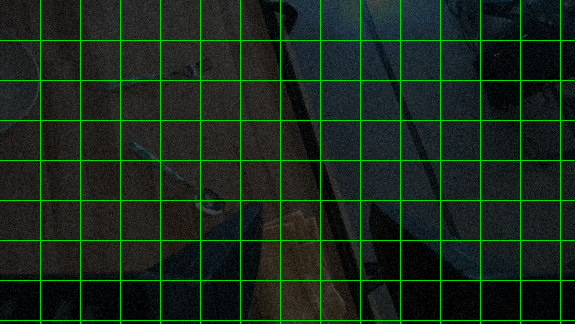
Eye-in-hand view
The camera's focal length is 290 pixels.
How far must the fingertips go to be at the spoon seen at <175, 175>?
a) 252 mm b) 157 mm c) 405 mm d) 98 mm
c)
